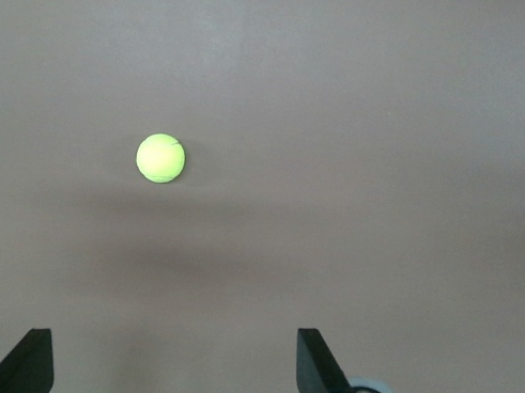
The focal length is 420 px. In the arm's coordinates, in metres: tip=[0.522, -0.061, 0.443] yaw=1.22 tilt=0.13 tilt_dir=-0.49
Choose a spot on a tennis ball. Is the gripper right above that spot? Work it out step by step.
Tennis ball: pixel (159, 153)
Where the gripper would land: (200, 156)
Error right in the image ≈ -0.053 m
Error up in the image ≈ 0.014 m
Image right, in the arm's axes = (cos(yaw), sin(yaw)) = (cos(1.22), sin(1.22)) = (0.344, 0.939)
Image up, in the arm's axes = (-sin(yaw), cos(yaw)) = (-0.939, 0.344)
Move = error right × image right + error up × image up = -0.053 × (0.344, 0.939) + 0.014 × (-0.939, 0.344) = (-0.031, -0.045) m
Target = tip + move = (0.522, -0.061) + (-0.031, -0.045) = (0.491, -0.106) m
Length of the move = √((-0.031)² + (-0.045)²) = 0.055 m
Lined up (within 0.02 m)? 0.055 ≥ 0.02, so no
